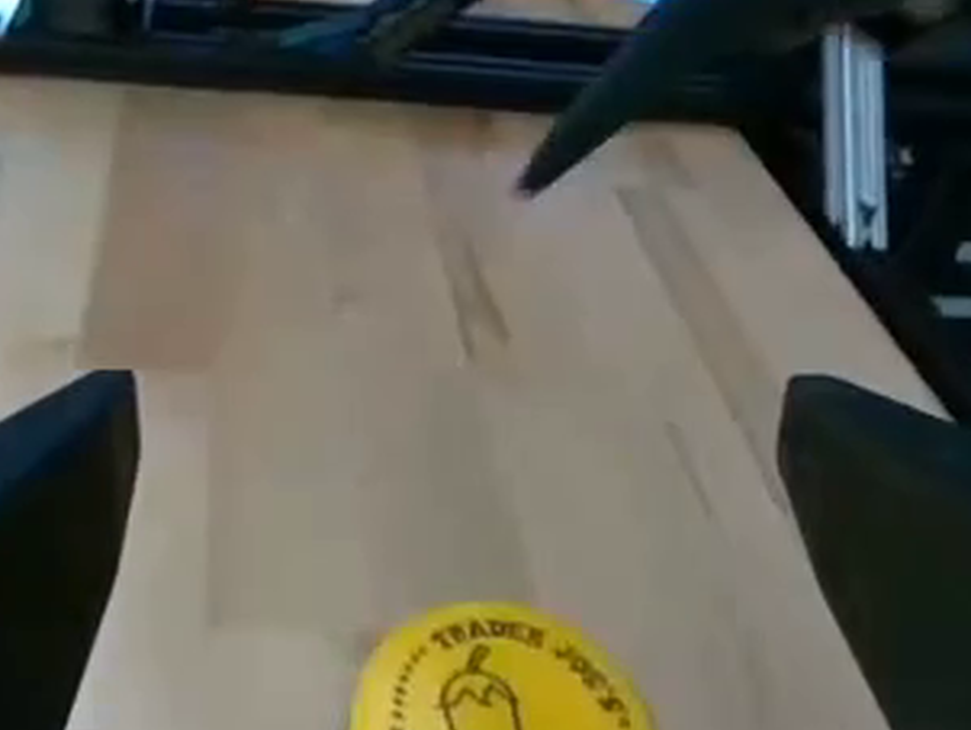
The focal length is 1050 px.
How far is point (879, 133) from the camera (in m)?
0.49
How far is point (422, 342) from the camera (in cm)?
39.0
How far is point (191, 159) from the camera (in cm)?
47.0
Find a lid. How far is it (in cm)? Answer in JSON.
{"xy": [499, 721], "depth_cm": 15.7}
